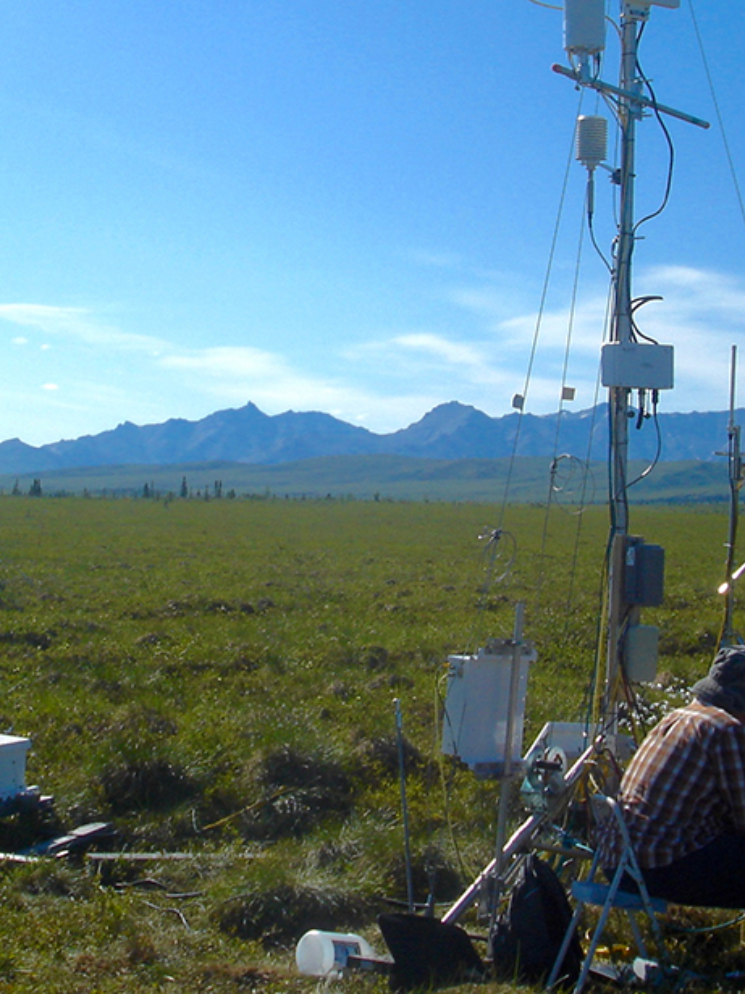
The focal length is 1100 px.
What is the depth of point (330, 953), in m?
5.50
